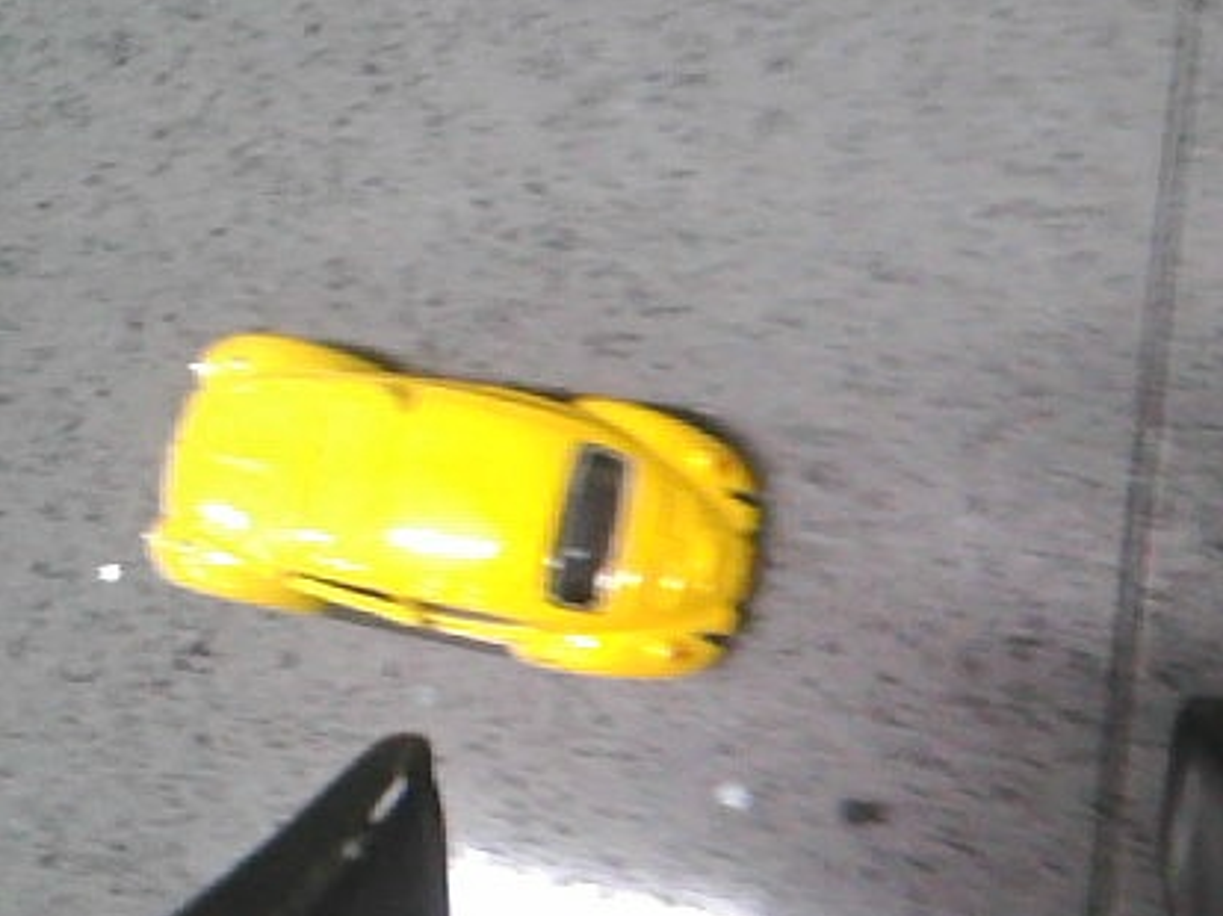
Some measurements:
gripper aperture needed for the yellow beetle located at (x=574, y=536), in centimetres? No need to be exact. Somewhere near 4 cm.
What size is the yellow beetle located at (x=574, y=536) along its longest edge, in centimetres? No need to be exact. It measures roughly 10 cm.
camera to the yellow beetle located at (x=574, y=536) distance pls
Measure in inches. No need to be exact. Depth: 9 in.
